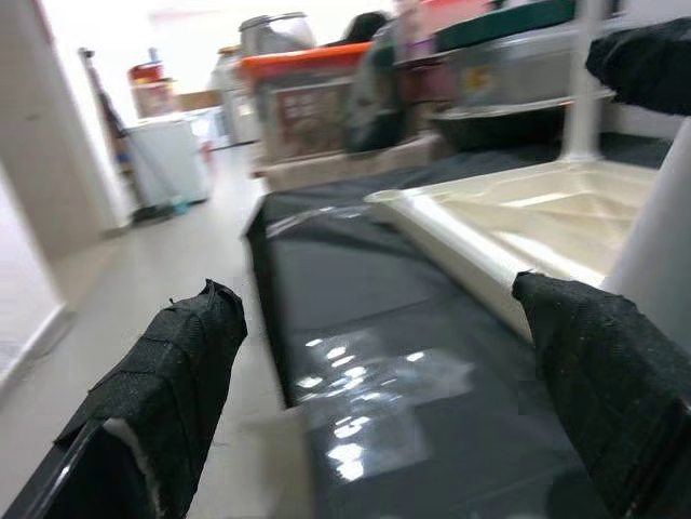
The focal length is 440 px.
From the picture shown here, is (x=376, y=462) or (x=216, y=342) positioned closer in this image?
(x=216, y=342)

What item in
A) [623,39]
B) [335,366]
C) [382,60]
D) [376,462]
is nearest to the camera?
[623,39]

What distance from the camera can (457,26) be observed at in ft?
3.332

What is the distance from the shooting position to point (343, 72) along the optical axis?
1.246 metres

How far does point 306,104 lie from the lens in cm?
124.7

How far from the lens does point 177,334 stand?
0.078 meters

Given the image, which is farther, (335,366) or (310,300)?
(310,300)

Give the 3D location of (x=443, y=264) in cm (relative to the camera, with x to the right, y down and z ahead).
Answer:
(11.0, 0.5, 50.5)

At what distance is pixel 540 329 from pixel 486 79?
1.076m

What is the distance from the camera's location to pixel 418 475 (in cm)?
25.1

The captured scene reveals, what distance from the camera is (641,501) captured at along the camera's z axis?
0.066 meters

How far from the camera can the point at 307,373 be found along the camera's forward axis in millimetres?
355

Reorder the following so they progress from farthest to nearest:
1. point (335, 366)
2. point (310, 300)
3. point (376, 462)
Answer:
point (310, 300), point (335, 366), point (376, 462)

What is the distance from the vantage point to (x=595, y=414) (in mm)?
76

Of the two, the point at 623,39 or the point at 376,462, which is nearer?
the point at 623,39

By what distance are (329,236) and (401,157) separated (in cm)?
76.9

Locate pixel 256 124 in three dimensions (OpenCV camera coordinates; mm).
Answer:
(-269, -399, 1285)

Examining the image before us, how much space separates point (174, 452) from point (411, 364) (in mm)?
291

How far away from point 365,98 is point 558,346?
1.288m

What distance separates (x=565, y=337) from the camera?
0.086 m

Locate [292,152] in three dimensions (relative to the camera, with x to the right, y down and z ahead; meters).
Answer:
(-0.164, -0.315, 1.284)

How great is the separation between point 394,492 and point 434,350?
0.137 m
